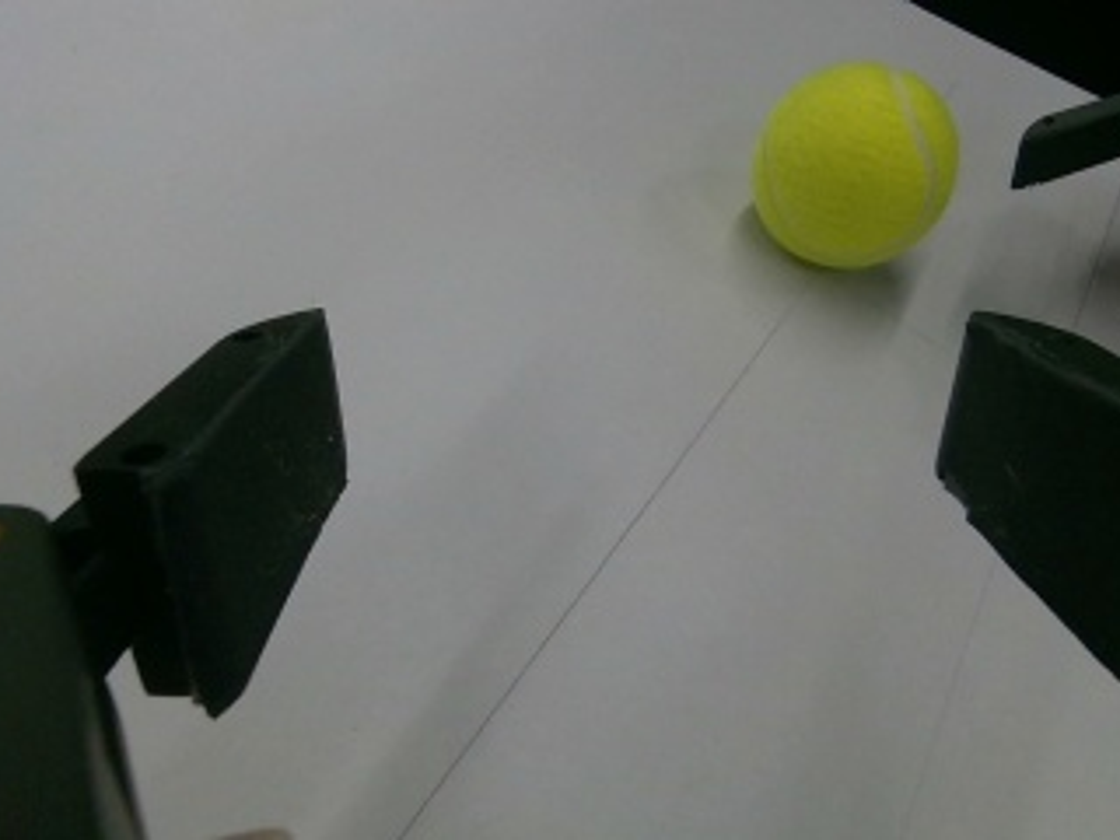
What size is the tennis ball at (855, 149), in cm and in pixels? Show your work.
Real span: about 6.3 cm
Opposite edges: (855, 64), (855, 267)
Span in pixels = 267 - 64 = 203 px
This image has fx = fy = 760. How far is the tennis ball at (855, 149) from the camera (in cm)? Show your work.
Distance = focal length * real span / span in pixels = 760 * 6.3 / 203 = 23.6 cm
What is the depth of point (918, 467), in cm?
23.8
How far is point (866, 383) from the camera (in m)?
0.254
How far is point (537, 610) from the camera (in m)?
0.185
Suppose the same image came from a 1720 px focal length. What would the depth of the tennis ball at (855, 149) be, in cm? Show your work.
Distance = focal length * real span / span in pixels = 1720 * 6.3 / 203 = 53.4 cm
